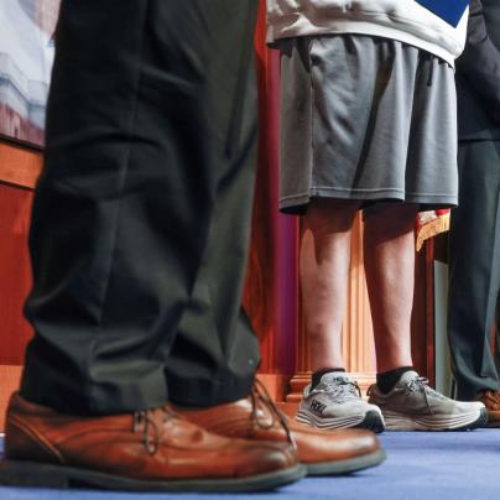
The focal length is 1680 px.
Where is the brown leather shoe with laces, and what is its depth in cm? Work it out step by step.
Position in the image: (282, 428)
Endpoints: (178, 409), (381, 461)
Span in pixels = √((381 - 178)² + (461 - 409)²) = 210 px
Actual span ≈ 26.7 cm
Depth = focal length × actual span / span in pixels = 1680 × 26.7 / 210 = 213.6 cm
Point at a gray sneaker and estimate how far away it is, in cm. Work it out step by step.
Position in the image: (425, 407)
Endpoints: (369, 396), (487, 420)
Span in pixels = √((487 - 369)² + (420 - 396)²) = 120 px
Actual span ≈ 24.3 cm
Depth = focal length × actual span / span in pixels = 1680 × 24.3 / 120 = 340.2 cm
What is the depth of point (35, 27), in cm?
365.5
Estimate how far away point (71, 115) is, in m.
2.047
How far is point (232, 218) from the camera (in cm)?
214.2
